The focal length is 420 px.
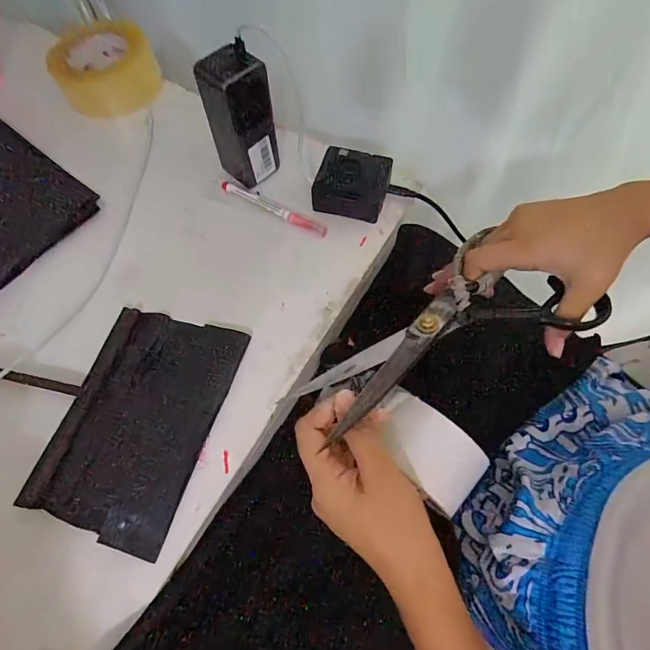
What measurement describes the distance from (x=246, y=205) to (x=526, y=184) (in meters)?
0.40

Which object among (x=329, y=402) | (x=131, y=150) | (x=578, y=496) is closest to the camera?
(x=329, y=402)

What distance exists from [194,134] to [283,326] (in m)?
0.28

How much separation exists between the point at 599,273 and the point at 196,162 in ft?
1.43

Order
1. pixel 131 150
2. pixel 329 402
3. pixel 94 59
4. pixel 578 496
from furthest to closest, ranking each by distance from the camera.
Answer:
pixel 94 59 → pixel 131 150 → pixel 578 496 → pixel 329 402

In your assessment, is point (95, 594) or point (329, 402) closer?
point (329, 402)

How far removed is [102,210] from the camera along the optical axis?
493mm

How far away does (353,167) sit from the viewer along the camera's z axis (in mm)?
454

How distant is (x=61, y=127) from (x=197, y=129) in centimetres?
18.1

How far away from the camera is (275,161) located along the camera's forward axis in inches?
19.07

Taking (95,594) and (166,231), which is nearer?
(95,594)

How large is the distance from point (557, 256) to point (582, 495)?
17.7 cm

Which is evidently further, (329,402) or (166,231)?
(166,231)

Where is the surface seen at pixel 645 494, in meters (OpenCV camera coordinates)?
(0.209, 0.111, 0.273)

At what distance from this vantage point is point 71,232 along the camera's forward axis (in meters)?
0.48

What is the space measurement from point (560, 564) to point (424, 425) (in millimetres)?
136

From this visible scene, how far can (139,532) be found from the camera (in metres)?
0.33

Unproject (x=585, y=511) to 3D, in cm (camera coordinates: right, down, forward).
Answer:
(18.6, 13.3, 29.9)

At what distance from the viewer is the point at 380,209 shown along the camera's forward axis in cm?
45.9

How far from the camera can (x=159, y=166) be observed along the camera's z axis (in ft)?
1.70

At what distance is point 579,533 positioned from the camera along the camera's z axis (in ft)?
0.96

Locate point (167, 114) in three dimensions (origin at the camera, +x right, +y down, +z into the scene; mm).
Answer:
(-200, -267, 531)

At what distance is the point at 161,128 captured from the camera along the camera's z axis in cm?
52.4
